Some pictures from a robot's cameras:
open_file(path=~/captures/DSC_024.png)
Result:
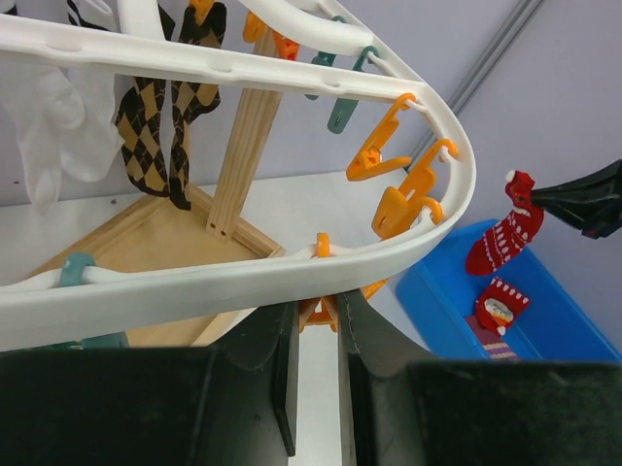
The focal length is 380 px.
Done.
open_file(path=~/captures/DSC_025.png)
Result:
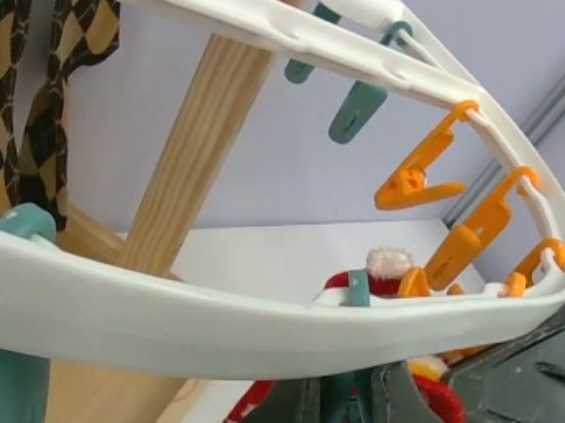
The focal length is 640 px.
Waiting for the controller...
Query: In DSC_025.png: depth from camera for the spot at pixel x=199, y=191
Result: 54.1 cm
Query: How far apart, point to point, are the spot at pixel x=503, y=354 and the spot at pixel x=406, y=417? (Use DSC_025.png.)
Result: 9.9 cm
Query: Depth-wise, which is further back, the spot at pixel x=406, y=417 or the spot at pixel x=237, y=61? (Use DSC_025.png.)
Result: the spot at pixel x=237, y=61
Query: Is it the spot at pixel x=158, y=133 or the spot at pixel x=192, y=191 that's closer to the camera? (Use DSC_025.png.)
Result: the spot at pixel x=192, y=191
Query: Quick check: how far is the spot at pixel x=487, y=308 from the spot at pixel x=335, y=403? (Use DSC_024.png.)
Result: 40.4 cm
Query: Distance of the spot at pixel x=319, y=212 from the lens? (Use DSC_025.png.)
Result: 88.4 cm
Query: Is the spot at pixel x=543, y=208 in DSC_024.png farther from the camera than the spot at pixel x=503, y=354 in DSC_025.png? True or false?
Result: true
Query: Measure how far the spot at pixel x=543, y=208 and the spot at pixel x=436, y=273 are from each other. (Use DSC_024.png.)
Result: 32.3 cm
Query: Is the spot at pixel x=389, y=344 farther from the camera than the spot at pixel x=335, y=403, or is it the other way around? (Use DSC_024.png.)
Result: the spot at pixel x=335, y=403
